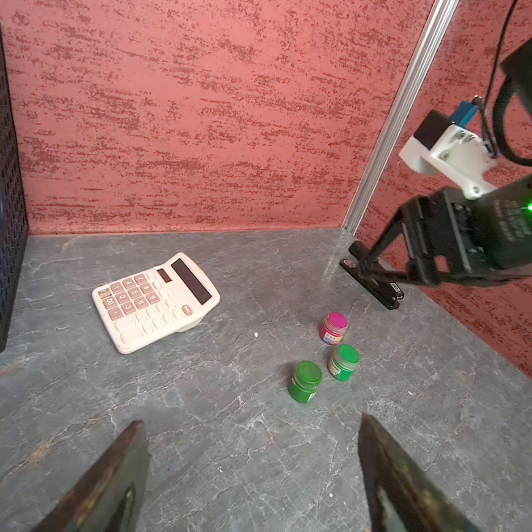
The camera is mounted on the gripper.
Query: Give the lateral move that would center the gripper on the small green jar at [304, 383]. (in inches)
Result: 2.5 inches to the right
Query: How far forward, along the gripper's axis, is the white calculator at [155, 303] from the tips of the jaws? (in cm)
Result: ~28.4 centimeters
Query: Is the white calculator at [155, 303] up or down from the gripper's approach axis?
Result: Down
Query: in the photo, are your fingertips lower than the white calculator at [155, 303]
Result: Yes
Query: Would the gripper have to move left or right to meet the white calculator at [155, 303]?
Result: Left
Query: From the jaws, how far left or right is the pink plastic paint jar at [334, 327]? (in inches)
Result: 4.9 inches to the right
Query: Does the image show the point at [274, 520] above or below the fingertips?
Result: Below
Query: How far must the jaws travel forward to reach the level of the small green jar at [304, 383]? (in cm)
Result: ~19.7 centimeters
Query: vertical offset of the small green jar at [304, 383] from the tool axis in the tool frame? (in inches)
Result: 7.7 inches down
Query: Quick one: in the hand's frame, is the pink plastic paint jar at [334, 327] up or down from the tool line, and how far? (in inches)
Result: 8.0 inches down
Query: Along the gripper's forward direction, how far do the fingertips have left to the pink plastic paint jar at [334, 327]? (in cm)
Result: ~30.3 centimeters
